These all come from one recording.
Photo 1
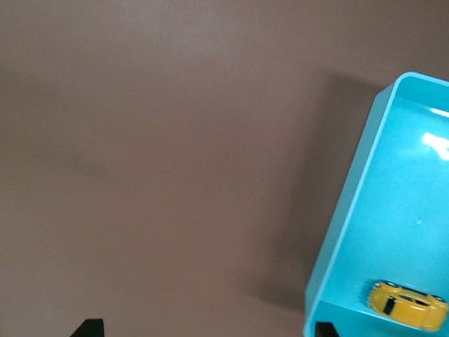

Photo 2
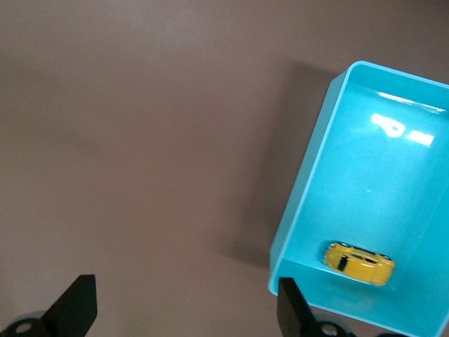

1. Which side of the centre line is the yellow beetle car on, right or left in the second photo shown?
right
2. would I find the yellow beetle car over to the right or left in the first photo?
right
